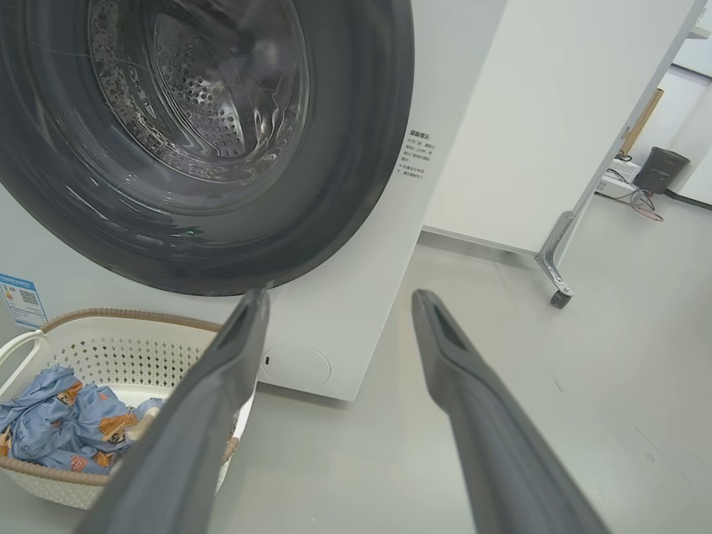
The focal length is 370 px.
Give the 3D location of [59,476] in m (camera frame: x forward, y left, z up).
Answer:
(0.303, 0.270, -0.192)

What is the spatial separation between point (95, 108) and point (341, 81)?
0.935 ft

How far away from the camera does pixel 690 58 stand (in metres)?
2.501

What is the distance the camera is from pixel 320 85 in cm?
32.1

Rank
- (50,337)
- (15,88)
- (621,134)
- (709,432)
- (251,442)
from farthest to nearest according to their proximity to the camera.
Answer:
(621,134), (709,432), (251,442), (50,337), (15,88)

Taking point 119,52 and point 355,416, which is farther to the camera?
point 355,416

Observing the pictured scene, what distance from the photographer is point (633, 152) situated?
283.7 centimetres

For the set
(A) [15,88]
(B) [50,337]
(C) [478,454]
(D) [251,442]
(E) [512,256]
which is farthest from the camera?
(E) [512,256]

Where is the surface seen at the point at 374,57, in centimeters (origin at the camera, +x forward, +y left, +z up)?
(28.6, -1.4, 16.5)

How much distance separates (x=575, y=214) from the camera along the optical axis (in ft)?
3.508

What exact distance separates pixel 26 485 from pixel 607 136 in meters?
1.252

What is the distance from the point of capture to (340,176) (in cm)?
33.9

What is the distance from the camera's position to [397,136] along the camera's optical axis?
31.1 cm

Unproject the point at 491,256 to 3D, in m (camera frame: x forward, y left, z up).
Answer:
(1.207, -0.431, 0.032)

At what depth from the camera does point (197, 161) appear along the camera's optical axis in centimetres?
41.6

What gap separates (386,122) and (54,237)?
0.433 m

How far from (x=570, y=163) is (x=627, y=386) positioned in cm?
55.0

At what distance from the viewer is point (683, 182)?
2.601 metres

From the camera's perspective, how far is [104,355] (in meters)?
0.489

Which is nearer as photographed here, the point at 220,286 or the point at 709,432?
the point at 220,286

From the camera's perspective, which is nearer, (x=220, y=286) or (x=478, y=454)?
(x=478, y=454)

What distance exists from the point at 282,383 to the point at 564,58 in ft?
2.965

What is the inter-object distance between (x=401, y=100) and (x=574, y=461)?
2.173 feet
